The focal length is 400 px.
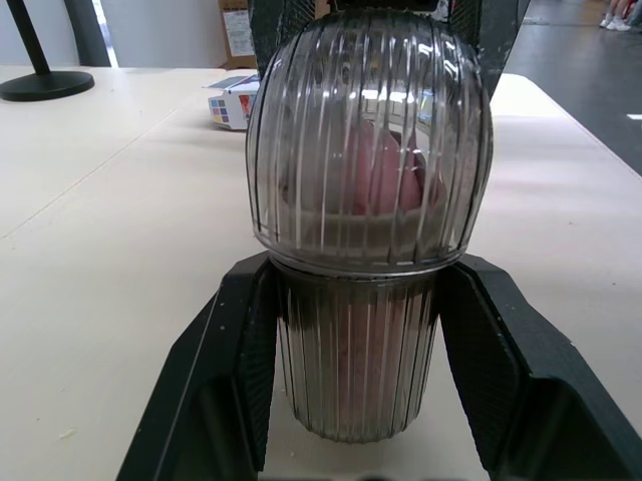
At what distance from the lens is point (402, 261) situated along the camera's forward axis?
0.242 ft

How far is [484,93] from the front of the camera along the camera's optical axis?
0.073 m

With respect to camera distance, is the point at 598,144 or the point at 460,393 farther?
the point at 598,144

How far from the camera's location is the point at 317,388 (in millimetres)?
97

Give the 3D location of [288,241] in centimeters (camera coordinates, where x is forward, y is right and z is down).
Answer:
(7.6, -0.6, 0.0)

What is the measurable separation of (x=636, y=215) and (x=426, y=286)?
0.241 metres

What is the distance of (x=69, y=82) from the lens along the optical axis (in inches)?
19.70

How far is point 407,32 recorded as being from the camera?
2.85 inches

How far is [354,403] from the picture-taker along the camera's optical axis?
9.5 centimetres

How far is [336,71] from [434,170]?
0.025 m

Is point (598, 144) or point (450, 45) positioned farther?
point (598, 144)

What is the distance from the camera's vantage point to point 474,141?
0.233ft

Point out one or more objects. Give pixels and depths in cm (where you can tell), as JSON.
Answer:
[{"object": "domed lid", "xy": [368, 131]}, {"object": "pink soap bar", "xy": [377, 176], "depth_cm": 6.8}]

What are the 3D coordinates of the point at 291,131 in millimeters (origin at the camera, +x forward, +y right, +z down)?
(71, -6, -20)

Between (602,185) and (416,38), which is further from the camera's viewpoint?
(602,185)

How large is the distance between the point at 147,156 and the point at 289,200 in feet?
0.975

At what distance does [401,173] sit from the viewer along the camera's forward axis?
0.068m
